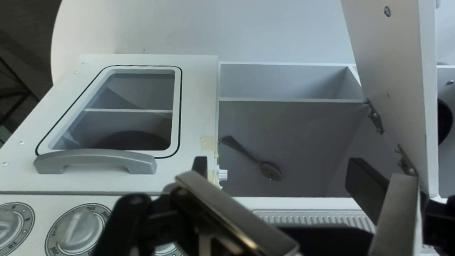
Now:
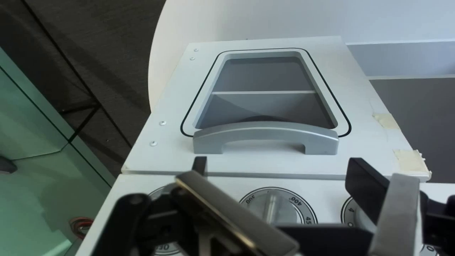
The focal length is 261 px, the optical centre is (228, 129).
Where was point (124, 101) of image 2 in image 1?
hidden
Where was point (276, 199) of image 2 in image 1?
[79, 217]
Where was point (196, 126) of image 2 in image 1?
[52, 146]
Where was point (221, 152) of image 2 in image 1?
[61, 173]
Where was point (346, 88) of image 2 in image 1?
[194, 111]
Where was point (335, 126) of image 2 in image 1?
[169, 146]
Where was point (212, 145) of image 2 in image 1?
[52, 167]
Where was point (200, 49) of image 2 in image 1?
[87, 62]
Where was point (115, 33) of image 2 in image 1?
[41, 17]
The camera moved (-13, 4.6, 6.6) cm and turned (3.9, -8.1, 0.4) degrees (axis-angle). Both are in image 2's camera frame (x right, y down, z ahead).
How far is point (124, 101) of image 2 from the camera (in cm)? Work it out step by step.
Same point in image 1: hidden, so can't triangulate
Estimated depth ≈ 149.2 cm
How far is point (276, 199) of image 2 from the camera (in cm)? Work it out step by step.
Same point in image 1: (79, 217)
Lens distortion: small
Without the rotation = (79, 217) rotated by (-3.9, 8.1, -0.4) degrees = (122, 232)
Parallax in x = 122 − 276 = -154 px
Pixels from centre = 122 − 228 = -106 px
Depth = (focal length × move right − pixels from centre × move ahead) / parallax = (261 × (-13) − (-106) × 6.6) / (-154) = (-3393 − (-699.6)) / (-154) = -2693.4 / (-154) = 17.5 cm
